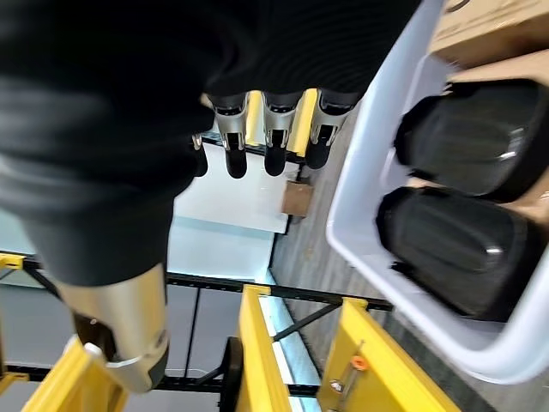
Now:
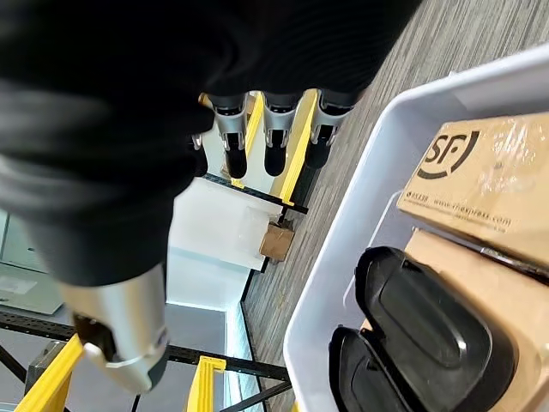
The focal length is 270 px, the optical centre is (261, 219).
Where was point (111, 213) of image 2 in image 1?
on the gripper
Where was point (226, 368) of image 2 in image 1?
[271, 294]
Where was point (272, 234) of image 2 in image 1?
[291, 191]
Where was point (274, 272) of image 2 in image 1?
[298, 231]
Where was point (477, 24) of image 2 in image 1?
out of view
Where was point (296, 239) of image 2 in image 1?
[316, 192]
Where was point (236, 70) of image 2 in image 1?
on the gripper
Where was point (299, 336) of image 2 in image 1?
[342, 224]
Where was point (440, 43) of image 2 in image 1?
out of view
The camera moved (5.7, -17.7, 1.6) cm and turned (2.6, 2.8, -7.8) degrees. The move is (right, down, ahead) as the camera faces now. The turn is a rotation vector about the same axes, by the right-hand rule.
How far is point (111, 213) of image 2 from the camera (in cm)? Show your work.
Same point in image 1: it moves with the camera, so can't triangulate
Estimated depth ≈ 5.4 cm
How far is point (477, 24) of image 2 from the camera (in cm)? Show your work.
Same point in image 1: out of view, so can't triangulate
Estimated depth ≈ 81.6 cm
